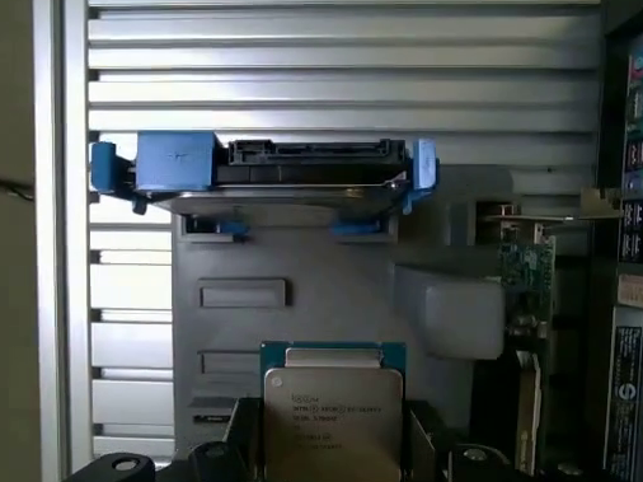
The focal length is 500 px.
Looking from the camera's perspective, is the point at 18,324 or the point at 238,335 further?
the point at 18,324

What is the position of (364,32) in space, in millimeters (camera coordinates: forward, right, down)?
(326, 27, -132)

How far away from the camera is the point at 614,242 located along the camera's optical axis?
1.014 feet

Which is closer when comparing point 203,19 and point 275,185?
point 275,185

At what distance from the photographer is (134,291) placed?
12.69 inches

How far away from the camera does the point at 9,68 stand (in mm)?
1154

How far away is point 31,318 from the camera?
113.4cm

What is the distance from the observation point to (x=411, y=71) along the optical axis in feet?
1.073

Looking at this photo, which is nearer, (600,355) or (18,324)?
(600,355)

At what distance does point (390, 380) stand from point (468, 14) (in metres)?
0.272

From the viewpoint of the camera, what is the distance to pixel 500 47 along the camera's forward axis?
32.7cm

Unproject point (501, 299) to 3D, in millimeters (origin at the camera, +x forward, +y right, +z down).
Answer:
(182, 64, 21)

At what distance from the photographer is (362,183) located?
0.172m

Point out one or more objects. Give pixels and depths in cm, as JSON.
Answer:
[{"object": "silver hard drive", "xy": [270, 171], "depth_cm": 17.1}, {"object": "grey parts stand", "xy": [306, 277], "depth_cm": 31.8}, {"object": "green expansion card", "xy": [529, 277], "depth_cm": 26.0}, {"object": "cpu", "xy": [331, 401], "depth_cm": 13.6}]

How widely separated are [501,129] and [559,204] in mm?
61

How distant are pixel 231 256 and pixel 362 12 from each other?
176mm

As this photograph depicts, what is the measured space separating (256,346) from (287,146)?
17.5 centimetres

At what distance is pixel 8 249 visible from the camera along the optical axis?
1.135 metres
